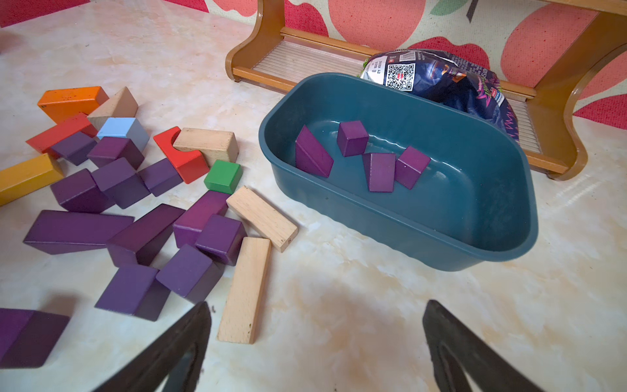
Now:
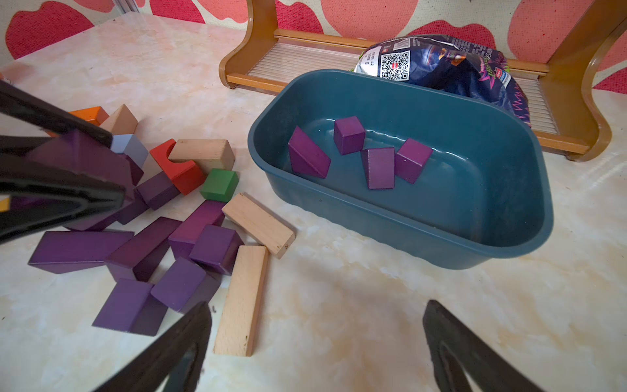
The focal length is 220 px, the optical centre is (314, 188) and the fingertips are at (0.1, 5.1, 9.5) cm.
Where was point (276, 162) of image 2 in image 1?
[283, 158]
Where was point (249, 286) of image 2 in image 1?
[253, 277]
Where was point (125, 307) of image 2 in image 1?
[130, 291]
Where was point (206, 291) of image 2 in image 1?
[211, 279]
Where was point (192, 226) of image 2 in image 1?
[196, 215]
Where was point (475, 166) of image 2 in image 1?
[467, 177]
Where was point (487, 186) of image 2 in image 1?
[478, 197]
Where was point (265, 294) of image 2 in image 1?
[267, 285]
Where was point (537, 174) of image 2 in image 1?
[524, 189]
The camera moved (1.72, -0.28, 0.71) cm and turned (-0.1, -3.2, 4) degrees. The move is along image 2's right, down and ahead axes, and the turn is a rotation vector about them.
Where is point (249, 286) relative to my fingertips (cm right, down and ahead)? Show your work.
Same point in image 1: (253, 277)
Lens distortion: small
Corrected for the turn = (253, 277) rotated by (0.1, 3.2, -4) degrees = (272, 279)
Disparity in x = 272 - 249 = 23 px
Pixels from centre = 272 - 314 = -42 px
Depth = (focal length · move right - pixels from centre · move ahead) / disparity = (220 · 1.72 - (-42) · 0.71) / 23 = (378.4 - (-29.82)) / 23 = 408.22 / 23 = 17.7 cm
Right of the camera ≈ -5.3 cm
Down from the camera ≈ 7.4 cm
From the fingertips = (right, down, depth) - fingertips = (-5.3, 7.4, 17.7) - (0.1, 5.1, 9.5) = (-5.4, 2.3, 8.2) cm
Between the fingers? no
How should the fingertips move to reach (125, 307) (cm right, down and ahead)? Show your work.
Same point in image 1: (130, 291)
Lens distortion: small
Corrected for the turn = (130, 291) rotated by (0.1, 3.2, -4) degrees = (157, 298)
Disparity in x = 157 - 125 = 32 px
Pixels from centre = 157 - 314 = -157 px
Depth = (focal length · move right - pixels from centre · move ahead) / disparity = (220 · 1.72 - (-157) · 0.71) / 32 = (378.4 - (-111.47)) / 32 = 489.87 / 32 = 15.3 cm
Right of the camera ≈ -13.2 cm
Down from the camera ≈ 7.8 cm
From the fingertips = (right, down, depth) - fingertips = (-13.2, 7.8, 15.3) - (0.1, 5.1, 9.5) = (-13.3, 2.7, 5.8) cm
Between the fingers? no
